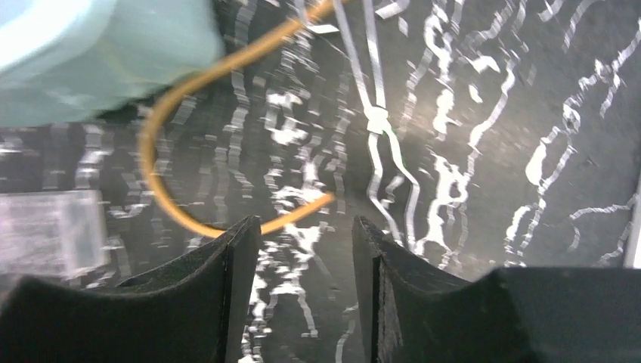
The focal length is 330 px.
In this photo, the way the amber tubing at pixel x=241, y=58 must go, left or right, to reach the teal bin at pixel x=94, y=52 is left.
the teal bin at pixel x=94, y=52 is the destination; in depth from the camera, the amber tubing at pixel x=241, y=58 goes closer
